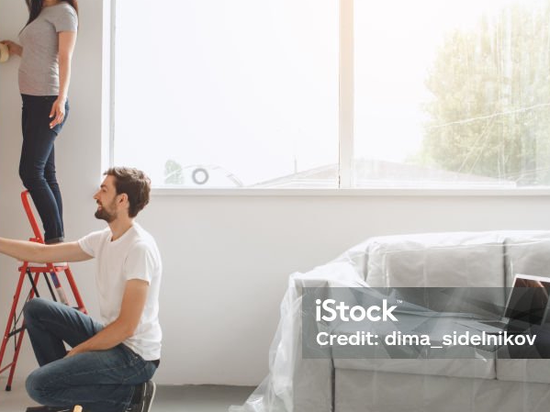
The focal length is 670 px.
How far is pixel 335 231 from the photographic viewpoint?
3.38 m

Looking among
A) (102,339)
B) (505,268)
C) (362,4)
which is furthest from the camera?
(362,4)

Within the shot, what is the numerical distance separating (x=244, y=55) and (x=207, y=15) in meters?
0.29

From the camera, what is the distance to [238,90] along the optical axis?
3.54 meters

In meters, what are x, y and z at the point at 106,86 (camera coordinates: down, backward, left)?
(-0.62, -3.43, 0.88)

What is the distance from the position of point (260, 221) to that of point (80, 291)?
0.96m

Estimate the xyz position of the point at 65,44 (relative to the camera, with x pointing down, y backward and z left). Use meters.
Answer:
(-0.71, -2.87, 0.92)

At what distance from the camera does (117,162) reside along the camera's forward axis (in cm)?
347

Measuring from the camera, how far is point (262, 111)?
11.6ft

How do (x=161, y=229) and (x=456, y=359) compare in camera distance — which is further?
(x=161, y=229)

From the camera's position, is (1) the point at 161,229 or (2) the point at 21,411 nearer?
(2) the point at 21,411

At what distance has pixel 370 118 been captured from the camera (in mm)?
3580

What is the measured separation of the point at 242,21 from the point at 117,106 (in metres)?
0.80

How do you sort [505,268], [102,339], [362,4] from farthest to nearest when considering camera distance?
1. [362,4]
2. [505,268]
3. [102,339]

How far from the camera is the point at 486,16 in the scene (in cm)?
365

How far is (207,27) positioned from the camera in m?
3.53

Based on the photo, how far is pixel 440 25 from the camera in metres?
3.62

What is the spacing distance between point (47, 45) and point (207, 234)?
1.17 m

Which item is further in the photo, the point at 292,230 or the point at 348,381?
the point at 292,230

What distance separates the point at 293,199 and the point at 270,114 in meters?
0.50

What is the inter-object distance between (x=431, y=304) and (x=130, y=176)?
141 centimetres

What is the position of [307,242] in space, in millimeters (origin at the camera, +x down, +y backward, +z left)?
(184, -3370, -157)

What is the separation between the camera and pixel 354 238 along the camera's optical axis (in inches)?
134
